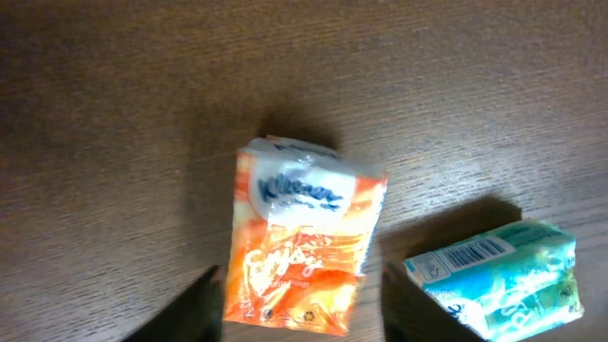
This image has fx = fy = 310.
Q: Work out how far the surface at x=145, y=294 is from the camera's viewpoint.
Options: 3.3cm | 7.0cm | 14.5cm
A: 14.5cm
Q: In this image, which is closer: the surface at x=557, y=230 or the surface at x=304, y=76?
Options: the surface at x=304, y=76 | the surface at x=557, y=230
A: the surface at x=304, y=76
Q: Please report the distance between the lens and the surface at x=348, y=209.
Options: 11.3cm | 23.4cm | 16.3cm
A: 11.3cm
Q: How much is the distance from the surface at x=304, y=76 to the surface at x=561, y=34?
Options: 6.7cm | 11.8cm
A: 11.8cm
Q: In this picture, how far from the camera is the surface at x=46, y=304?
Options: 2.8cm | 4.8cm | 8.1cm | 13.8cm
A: 13.8cm
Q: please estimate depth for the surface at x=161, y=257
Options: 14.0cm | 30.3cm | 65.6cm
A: 14.0cm
